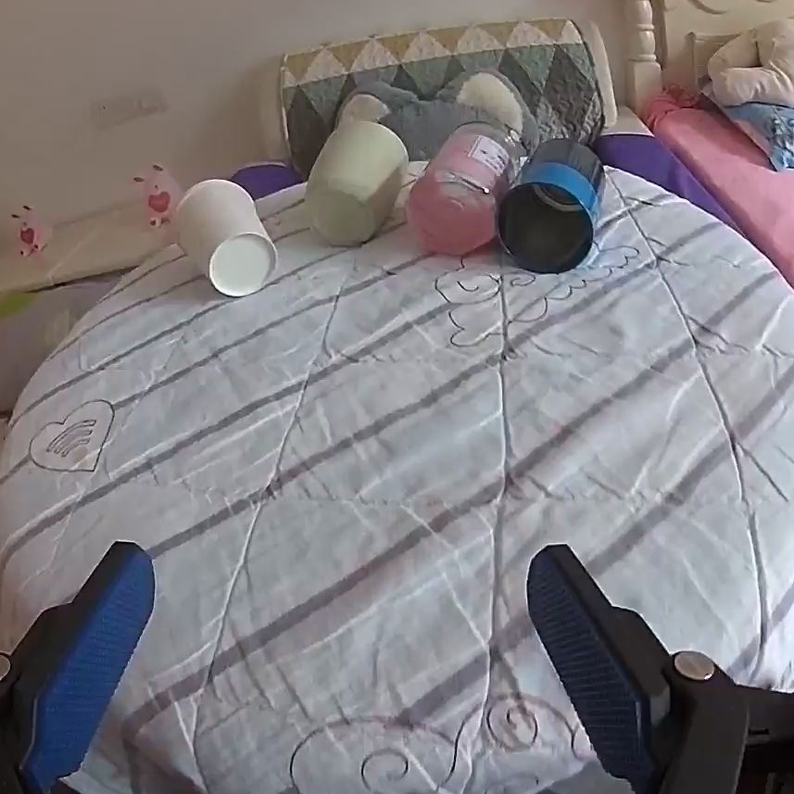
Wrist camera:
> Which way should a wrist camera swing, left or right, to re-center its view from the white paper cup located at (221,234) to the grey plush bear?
Right.
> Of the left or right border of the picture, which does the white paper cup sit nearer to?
Left.
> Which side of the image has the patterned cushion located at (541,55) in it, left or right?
Right.
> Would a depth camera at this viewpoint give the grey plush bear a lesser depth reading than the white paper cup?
No.
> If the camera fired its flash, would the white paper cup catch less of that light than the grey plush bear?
No.
